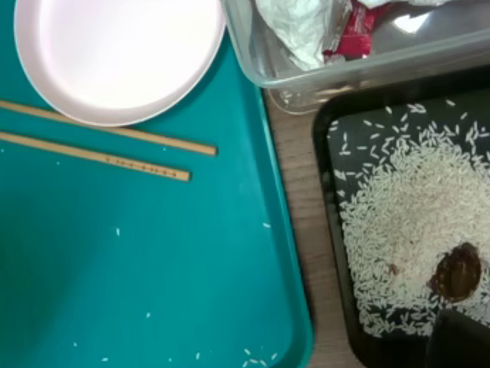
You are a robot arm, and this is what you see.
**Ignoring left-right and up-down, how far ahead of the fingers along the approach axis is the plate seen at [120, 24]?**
~33.3 cm

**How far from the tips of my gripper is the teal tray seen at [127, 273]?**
~30.3 cm

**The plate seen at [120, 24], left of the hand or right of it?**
left

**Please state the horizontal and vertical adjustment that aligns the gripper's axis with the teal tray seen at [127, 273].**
left by 6.8 cm; down by 17.2 cm

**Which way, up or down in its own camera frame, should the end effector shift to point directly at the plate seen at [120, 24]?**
up

